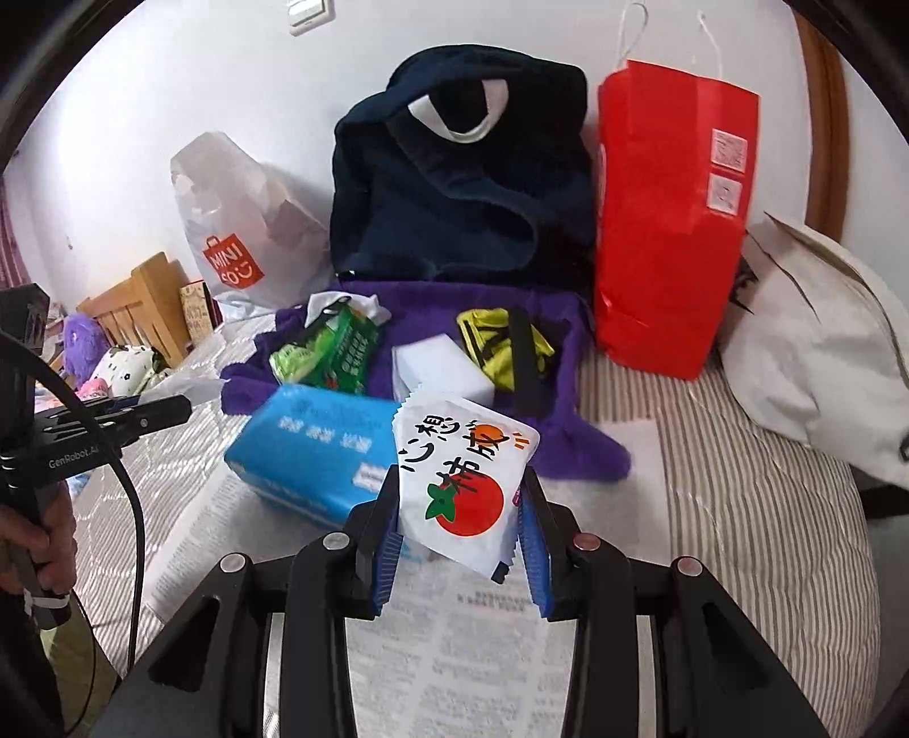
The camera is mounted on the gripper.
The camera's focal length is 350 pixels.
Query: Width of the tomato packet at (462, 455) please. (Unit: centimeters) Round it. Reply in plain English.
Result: A grasp on the tomato packet at (462, 455) requires a jaw opening of about 4 cm.
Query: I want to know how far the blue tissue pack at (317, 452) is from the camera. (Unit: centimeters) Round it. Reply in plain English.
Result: From the viewpoint of this photo, the blue tissue pack at (317, 452) is 20 cm away.
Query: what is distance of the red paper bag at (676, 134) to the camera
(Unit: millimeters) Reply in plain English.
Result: The camera is separated from the red paper bag at (676, 134) by 165 mm.
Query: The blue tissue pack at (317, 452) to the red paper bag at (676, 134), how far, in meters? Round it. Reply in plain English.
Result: The estimated distance from the red paper bag at (676, 134) to the blue tissue pack at (317, 452) is 0.33 m.
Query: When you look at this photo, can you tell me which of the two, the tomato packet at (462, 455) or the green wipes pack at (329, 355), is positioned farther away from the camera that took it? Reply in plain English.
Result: Of the tomato packet at (462, 455) and the green wipes pack at (329, 355), the more remote from the camera is the green wipes pack.
